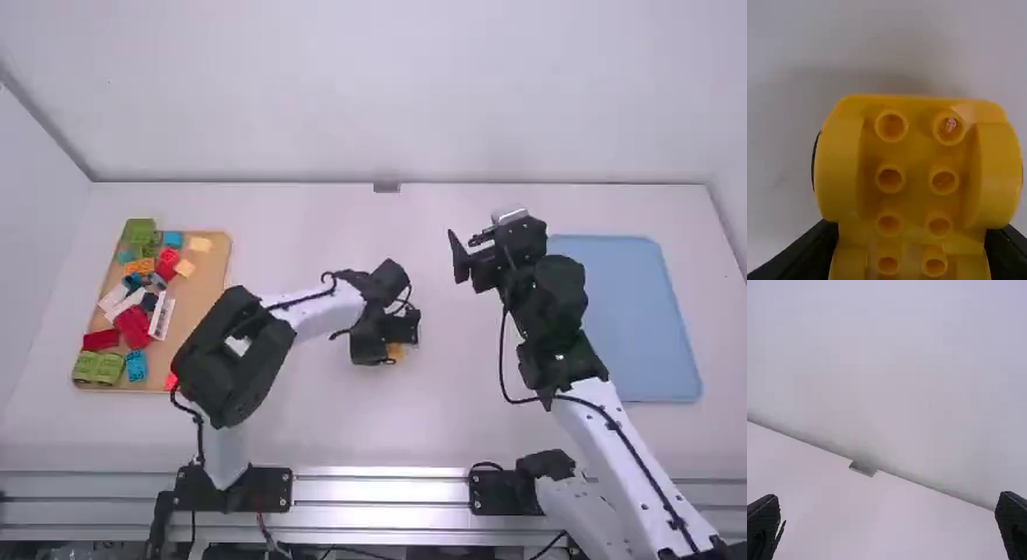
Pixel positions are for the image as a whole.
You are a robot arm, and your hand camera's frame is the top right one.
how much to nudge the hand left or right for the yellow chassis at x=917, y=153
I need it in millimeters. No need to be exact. right 2 mm
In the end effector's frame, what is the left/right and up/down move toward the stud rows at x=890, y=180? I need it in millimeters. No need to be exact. left 6 mm; up 33 mm
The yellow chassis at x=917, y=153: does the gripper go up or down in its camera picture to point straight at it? up
